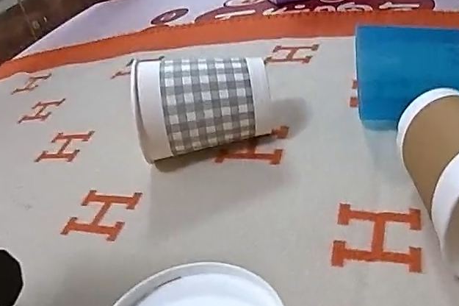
(1) If the grey checked cup at 202,107 and the blue plastic cup at 433,74 were both pushed leftward across the camera's view, which of the grey checked cup at 202,107 or the blue plastic cup at 433,74 would be in the lead?
Solution: the grey checked cup
(2) Would pulling the grey checked cup at 202,107 toward the blue plastic cup at 433,74 mean dragging it to the right in the image?
Solution: yes
